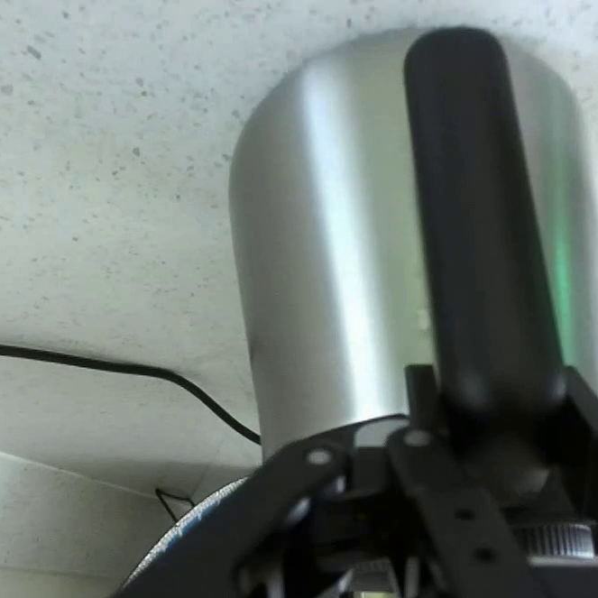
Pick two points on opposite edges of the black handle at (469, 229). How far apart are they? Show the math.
Real size ≈ 2.8 cm
Edge pixels: (422, 235), (536, 221)
Apparent size = √((536 − 422)² + (235 − 221)²) = 115 px
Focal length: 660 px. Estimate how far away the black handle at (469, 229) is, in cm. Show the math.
Depth = focal length × real size / apparent size = 660 × 2.8 / 115 = 16.1 cm
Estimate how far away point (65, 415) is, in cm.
56.5
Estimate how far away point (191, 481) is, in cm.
80.7
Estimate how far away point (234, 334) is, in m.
0.448
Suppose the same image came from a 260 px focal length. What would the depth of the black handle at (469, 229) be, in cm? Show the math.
Depth = focal length × real size / apparent size = 260 × 2.8 / 115 = 6.3 cm
